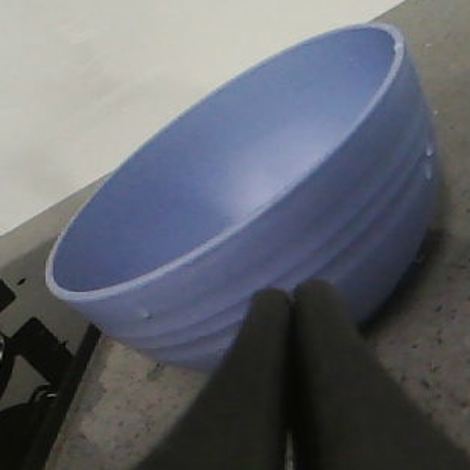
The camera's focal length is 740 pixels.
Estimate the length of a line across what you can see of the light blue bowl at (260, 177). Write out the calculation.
True size ≈ 12.0 cm
Edge pixels: (78, 308), (431, 131)
Size in the image = √((431 − 78)² + (308 − 131)²) = 395 px
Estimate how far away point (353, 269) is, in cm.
21.9
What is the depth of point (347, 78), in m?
0.298
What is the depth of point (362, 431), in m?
0.074
